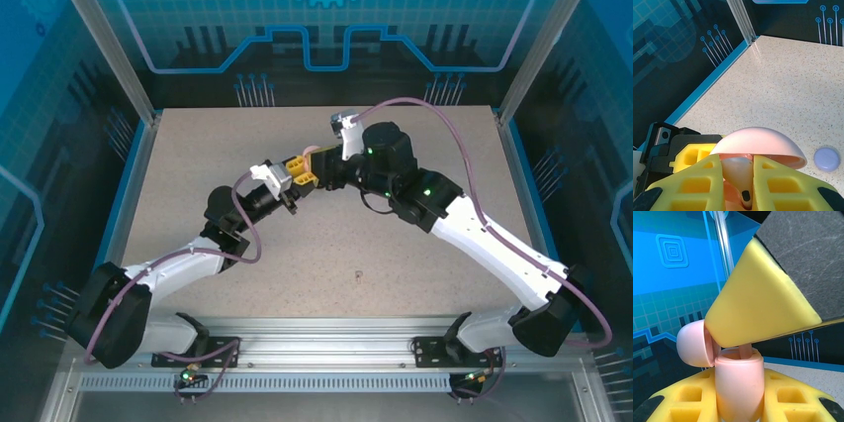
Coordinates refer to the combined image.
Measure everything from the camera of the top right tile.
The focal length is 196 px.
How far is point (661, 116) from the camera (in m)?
0.721
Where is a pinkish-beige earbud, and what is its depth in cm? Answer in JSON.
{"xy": [741, 176], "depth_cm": 8.4}
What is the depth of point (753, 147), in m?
0.089
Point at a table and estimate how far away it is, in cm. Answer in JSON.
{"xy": [815, 88], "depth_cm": 54.1}
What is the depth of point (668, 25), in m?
0.637
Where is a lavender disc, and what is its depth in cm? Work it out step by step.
Pixel: (826, 158)
Opposite edges: (814, 159), (840, 159)
Size in pixels = 840 − 814 = 26 px
Real size ≈ 5.0 cm
Distance = focal length × real size / size in pixels = 196 × 5.0 / 26 = 37.7 cm
